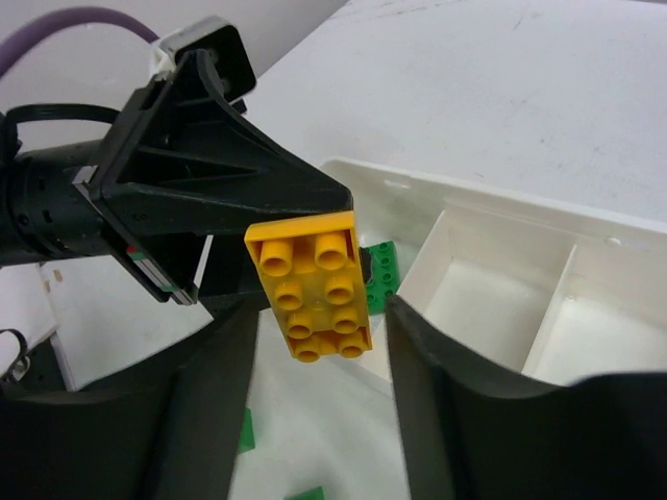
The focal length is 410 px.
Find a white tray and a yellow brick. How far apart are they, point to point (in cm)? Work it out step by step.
White tray: at (483, 263), depth ≈ 31.9 cm
Yellow brick: at (306, 260), depth ≈ 12.9 cm
Difference across the image ≈ 12.3 cm
Depth difference = 31.9 − 12.9 = 19.0 cm
Total distance = √(difference across the image² + depth difference²) = √(12.3² + 19.0²) = 22.6 cm
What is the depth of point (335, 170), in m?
0.33
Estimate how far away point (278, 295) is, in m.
0.13
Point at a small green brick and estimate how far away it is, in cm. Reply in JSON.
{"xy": [246, 443], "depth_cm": 10.8}
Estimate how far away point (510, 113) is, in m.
0.41
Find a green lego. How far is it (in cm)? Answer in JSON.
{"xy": [383, 285], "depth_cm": 33.6}
